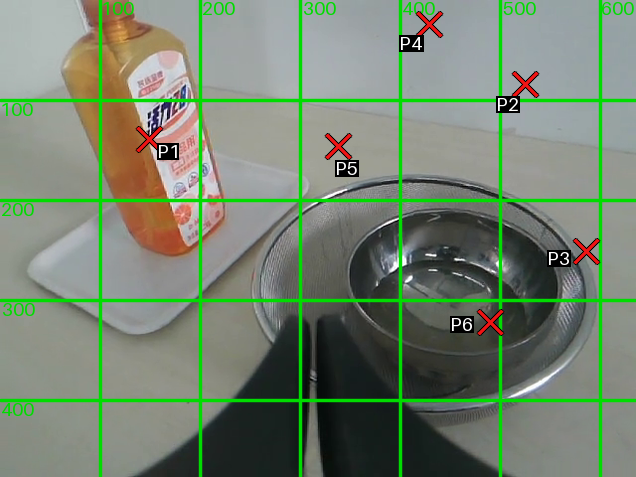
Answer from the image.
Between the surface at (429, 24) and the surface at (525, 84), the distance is 0.13 metres.
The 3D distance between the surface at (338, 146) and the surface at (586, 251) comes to 0.32 metres.
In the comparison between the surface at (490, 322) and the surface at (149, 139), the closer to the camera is the surface at (490, 322).
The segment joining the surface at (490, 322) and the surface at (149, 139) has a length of 0.30 metres.
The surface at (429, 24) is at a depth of 0.58 metres.
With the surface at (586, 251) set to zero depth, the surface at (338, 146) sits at 0.21 metres.
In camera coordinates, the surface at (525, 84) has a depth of 0.56 metres.
